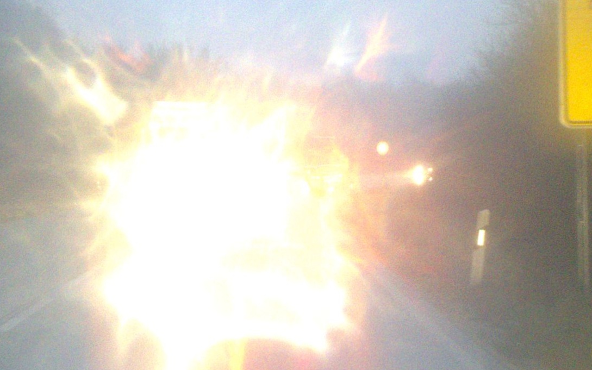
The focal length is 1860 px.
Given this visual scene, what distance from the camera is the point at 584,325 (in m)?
19.7

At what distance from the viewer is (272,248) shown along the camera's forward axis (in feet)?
95.3

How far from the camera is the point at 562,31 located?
1979 cm

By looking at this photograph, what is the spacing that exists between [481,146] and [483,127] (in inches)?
8.6

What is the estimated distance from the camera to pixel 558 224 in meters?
19.8

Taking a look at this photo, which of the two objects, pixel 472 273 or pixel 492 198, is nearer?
pixel 472 273

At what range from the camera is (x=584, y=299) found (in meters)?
19.7

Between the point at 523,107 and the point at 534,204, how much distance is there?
1017 mm

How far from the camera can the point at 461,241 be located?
21333 millimetres

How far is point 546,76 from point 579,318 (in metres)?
3.78

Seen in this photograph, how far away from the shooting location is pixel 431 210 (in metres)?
20.0

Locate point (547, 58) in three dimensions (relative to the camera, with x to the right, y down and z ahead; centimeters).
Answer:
(266, -134, 1977)

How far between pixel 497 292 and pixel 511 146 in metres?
1.57

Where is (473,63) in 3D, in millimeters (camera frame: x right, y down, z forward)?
(1876, -1275, 19760)

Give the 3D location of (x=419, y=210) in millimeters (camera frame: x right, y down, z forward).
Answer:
(1320, 269, 19935)

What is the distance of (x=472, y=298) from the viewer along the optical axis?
65.1 feet

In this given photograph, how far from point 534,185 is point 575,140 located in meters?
0.63

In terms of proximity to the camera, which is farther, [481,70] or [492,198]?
[492,198]

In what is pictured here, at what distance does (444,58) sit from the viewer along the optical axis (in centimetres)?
1986

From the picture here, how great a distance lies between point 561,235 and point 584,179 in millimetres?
643
